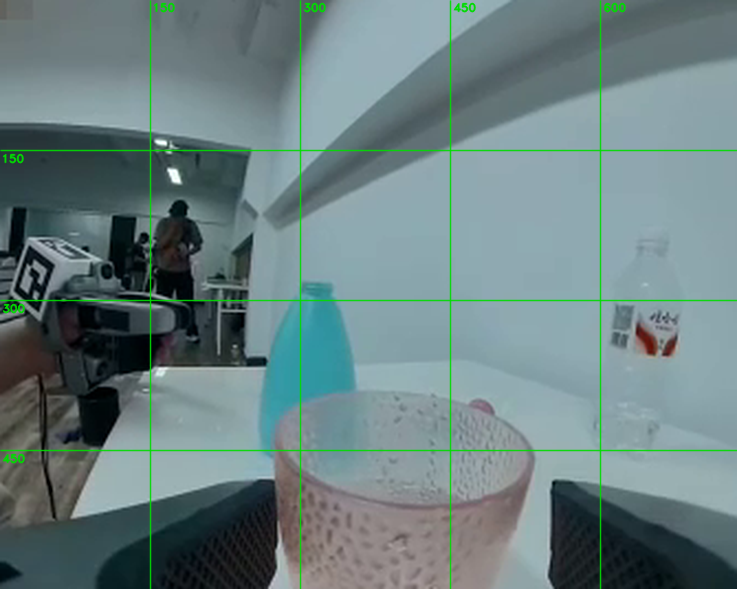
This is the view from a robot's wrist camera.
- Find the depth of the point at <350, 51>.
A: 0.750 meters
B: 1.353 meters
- B
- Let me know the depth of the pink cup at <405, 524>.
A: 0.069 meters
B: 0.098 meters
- A
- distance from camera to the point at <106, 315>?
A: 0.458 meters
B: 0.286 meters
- B
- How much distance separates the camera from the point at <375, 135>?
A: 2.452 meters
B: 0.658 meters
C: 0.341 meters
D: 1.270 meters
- D
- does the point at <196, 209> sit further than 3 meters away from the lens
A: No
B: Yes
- B
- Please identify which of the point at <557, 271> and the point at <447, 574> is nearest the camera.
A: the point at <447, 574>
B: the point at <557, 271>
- A
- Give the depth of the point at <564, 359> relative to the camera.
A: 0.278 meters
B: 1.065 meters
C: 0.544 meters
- C
